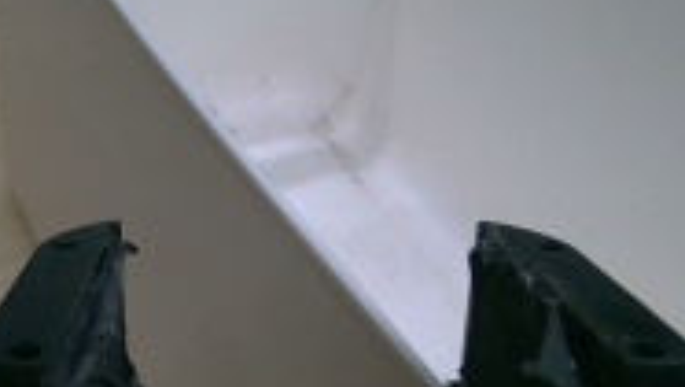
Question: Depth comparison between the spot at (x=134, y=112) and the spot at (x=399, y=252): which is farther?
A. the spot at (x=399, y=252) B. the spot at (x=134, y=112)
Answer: A

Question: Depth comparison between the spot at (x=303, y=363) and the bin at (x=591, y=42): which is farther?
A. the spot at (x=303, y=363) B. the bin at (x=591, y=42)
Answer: B

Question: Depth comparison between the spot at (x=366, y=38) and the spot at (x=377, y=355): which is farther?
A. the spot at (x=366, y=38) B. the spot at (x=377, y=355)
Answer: A

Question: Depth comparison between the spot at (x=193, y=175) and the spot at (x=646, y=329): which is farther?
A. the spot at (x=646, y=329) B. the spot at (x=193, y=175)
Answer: B

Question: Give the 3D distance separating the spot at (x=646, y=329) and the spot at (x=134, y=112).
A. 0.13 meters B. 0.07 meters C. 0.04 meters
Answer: A

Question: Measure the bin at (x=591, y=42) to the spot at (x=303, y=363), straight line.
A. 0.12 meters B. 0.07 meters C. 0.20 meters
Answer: C

